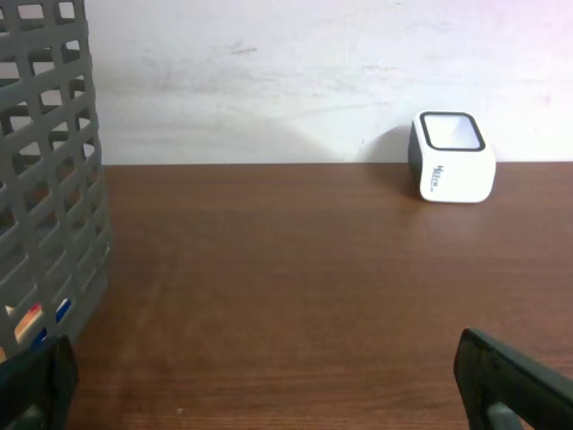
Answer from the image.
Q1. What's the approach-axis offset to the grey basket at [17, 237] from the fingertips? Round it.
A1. 12 cm

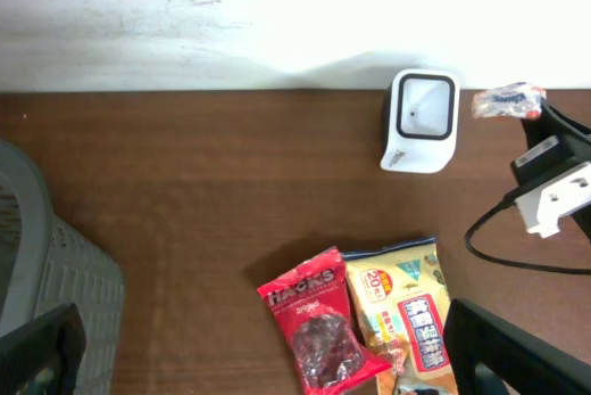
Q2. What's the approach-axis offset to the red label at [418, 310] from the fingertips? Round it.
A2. 27 cm

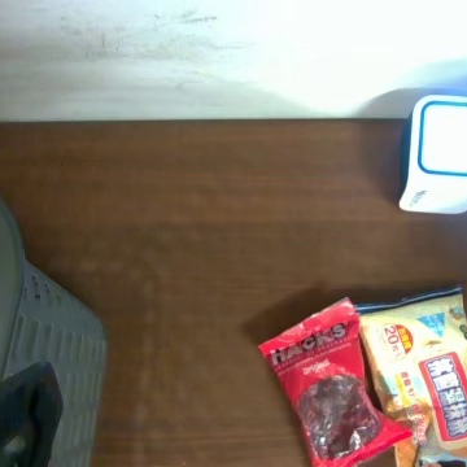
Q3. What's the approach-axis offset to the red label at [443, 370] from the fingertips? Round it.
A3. 27 cm

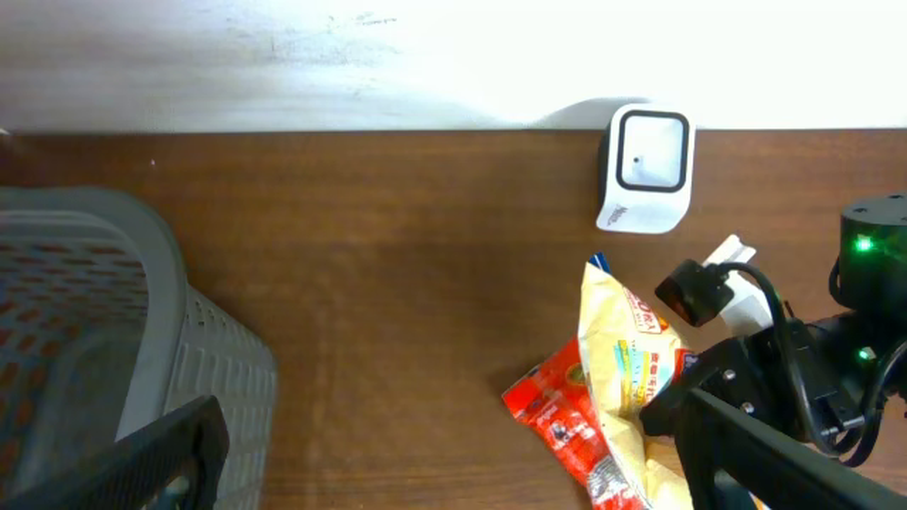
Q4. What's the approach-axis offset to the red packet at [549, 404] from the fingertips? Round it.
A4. 27 cm

